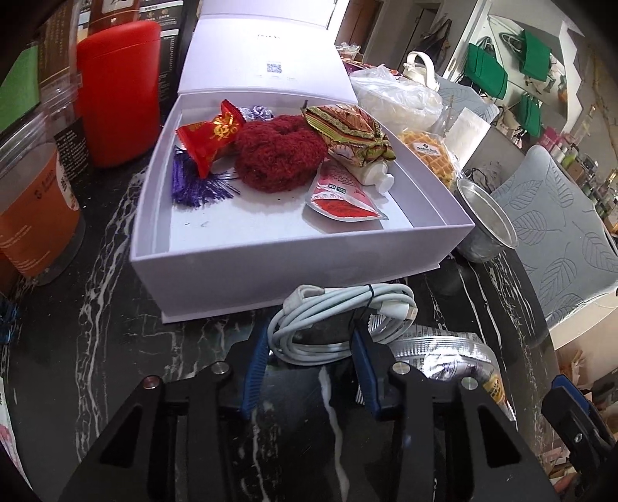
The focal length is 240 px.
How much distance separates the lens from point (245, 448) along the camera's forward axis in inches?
3.51

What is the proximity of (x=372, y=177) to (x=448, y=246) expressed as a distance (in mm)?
101

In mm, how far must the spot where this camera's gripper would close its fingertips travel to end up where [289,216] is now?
88

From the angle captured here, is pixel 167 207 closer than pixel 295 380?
No

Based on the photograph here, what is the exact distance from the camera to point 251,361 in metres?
0.08

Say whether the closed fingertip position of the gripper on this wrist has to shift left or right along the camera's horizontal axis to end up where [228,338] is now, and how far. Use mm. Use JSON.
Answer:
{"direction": "left", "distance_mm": 44}

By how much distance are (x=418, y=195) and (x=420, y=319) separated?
0.12m

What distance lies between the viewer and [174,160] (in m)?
0.17

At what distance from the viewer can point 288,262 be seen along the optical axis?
0.11 m

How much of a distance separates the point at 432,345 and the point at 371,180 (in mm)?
170

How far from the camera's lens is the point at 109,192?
15.6cm

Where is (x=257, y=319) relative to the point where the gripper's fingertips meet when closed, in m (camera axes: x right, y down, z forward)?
(-0.029, -0.001, 0.002)

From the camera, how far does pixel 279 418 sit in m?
0.10

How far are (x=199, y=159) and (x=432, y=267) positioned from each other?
223 mm

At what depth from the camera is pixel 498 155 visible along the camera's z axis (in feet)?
4.73

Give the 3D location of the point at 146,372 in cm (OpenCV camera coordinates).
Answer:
(-8.8, 6.0, 9.6)

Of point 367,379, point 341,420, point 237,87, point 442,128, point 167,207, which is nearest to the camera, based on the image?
point 367,379

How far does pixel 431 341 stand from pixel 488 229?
135mm

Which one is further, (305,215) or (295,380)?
(305,215)

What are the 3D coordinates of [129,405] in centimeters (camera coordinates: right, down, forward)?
(-5.8, 4.7, 5.0)

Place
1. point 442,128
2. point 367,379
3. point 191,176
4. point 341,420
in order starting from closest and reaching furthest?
point 367,379
point 341,420
point 191,176
point 442,128

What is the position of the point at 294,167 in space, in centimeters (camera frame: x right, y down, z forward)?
(-1.0, -7.0, 16.6)

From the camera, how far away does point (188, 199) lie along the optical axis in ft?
0.53

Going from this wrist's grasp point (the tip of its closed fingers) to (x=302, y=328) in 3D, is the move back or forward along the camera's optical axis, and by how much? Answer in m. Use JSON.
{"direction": "back", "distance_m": 0.035}

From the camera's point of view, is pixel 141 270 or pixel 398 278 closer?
pixel 141 270

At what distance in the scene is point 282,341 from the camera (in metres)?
0.10

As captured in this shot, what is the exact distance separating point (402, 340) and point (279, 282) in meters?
0.07
